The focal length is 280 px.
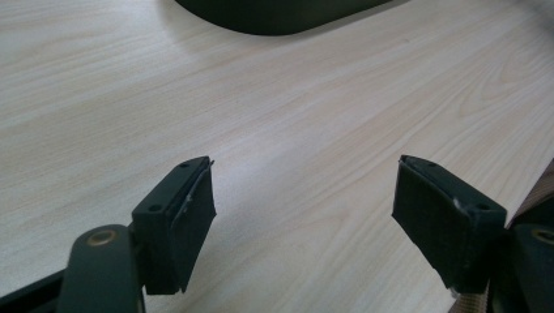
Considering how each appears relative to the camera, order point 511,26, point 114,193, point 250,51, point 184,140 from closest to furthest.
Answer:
point 114,193, point 184,140, point 250,51, point 511,26

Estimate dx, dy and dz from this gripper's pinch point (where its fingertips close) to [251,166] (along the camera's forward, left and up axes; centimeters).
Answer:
(4.2, 2.4, 0.2)

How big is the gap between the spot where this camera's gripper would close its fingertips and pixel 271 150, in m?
0.05

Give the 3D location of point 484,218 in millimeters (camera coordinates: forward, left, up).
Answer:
(65, -48, -14)

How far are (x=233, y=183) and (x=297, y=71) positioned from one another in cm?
9.6

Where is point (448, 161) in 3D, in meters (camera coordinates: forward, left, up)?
(0.195, -0.119, -0.003)

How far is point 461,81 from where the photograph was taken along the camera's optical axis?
9.59 inches

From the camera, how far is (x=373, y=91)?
208mm

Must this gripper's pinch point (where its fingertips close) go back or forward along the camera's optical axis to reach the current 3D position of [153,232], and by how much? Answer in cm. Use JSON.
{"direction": "back", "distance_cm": 4.7}

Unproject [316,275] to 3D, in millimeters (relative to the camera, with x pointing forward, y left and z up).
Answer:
(137, -19, -58)

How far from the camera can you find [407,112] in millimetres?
207

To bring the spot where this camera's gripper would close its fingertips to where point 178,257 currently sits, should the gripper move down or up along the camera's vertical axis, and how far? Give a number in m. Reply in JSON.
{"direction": "down", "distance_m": 0.018}

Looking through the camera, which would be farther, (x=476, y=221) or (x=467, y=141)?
(x=467, y=141)

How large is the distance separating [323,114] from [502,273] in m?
0.14

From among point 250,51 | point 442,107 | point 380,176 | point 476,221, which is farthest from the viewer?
point 442,107

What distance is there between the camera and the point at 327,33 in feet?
0.74

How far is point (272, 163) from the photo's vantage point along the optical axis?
160 millimetres

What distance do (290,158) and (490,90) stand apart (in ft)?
0.68

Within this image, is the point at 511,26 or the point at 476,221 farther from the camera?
the point at 511,26

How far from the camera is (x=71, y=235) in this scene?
0.12 meters

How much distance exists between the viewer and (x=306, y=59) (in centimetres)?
20.6

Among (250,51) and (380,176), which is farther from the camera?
(250,51)

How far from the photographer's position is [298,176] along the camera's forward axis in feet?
0.52

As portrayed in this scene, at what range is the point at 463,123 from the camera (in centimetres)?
21.8

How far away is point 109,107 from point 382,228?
162mm

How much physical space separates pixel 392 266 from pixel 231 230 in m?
0.09
